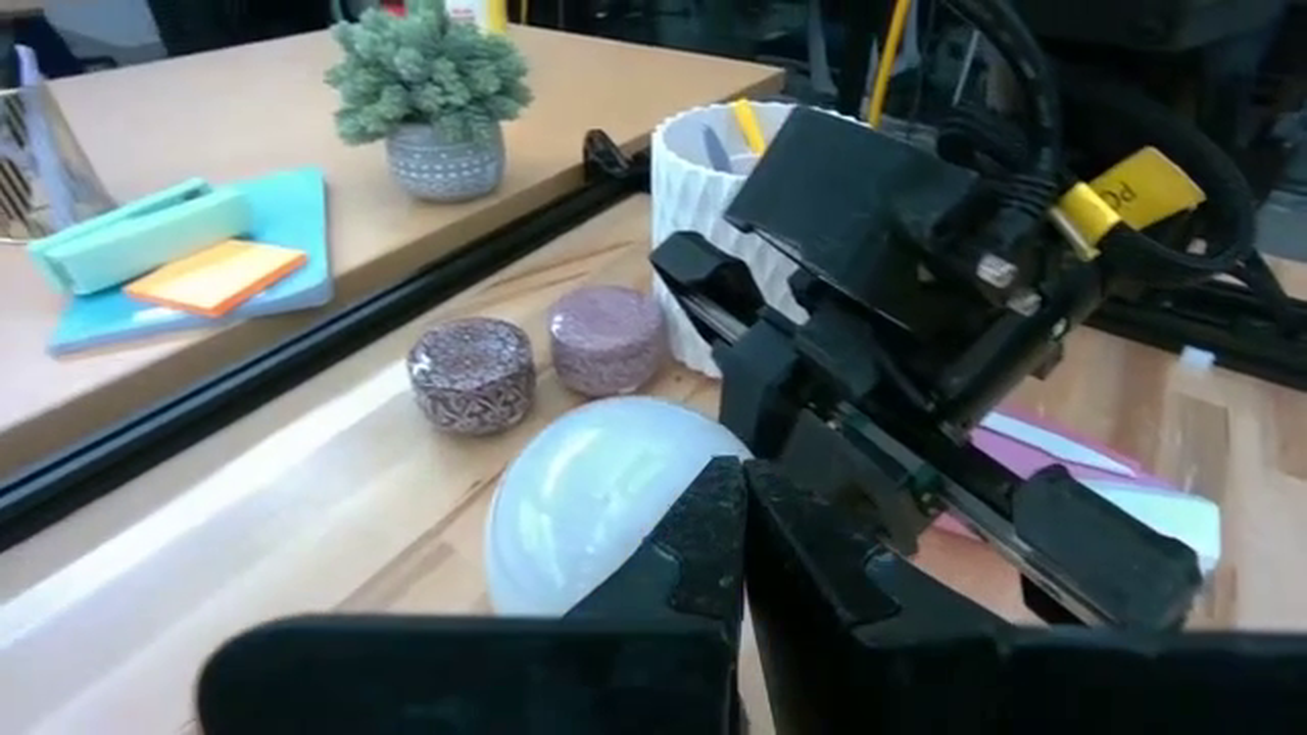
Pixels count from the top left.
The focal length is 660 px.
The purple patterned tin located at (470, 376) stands 39 mm high.
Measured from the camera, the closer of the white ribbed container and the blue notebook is the white ribbed container.
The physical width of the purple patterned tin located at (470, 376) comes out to 58 mm.
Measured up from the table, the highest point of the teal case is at 43 mm.
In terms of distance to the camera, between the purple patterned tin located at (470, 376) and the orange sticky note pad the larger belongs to the orange sticky note pad.
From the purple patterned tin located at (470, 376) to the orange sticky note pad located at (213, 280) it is 231 mm.
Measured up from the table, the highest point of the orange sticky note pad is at 20 mm.
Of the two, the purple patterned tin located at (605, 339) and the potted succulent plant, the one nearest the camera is the purple patterned tin.
